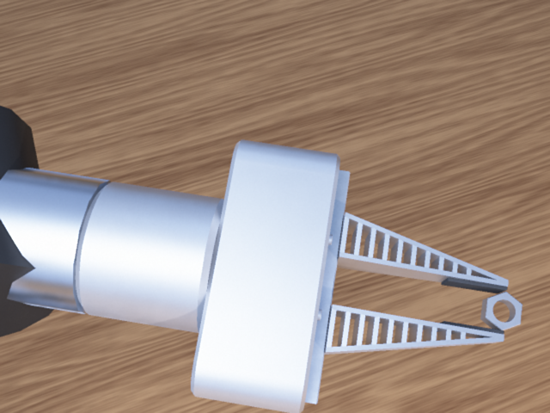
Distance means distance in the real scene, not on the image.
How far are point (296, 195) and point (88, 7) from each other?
24.83 inches

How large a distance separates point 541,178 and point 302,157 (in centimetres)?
49.0

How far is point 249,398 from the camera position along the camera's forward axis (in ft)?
0.935

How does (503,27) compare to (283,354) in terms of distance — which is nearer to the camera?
(283,354)

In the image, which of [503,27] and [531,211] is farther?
[503,27]

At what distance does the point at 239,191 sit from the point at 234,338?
0.213 feet

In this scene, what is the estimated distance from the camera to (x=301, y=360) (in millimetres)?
283

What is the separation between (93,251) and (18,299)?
49 mm

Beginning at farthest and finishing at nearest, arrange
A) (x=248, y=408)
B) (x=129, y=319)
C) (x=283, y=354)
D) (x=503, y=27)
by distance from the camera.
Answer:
(x=503, y=27)
(x=248, y=408)
(x=129, y=319)
(x=283, y=354)

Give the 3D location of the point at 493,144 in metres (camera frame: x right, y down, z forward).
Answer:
(0.240, -0.067, 0.736)

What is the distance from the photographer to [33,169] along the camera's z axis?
1.068 ft

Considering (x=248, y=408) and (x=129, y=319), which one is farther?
(x=248, y=408)

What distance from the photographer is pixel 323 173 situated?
0.304m

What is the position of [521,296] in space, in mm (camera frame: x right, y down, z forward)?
(239, 87, 653)

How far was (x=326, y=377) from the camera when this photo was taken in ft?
2.017

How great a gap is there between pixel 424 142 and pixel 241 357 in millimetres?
506

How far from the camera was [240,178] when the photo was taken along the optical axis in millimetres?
304

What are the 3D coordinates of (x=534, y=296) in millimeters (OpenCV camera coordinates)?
(252, 87, 653)

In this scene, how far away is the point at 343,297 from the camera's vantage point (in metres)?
0.652

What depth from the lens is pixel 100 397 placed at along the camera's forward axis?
60.6cm

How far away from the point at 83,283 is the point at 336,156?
0.127 meters

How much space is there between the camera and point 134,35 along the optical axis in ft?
2.658

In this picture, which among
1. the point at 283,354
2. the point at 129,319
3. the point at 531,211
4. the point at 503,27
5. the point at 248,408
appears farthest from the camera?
the point at 503,27
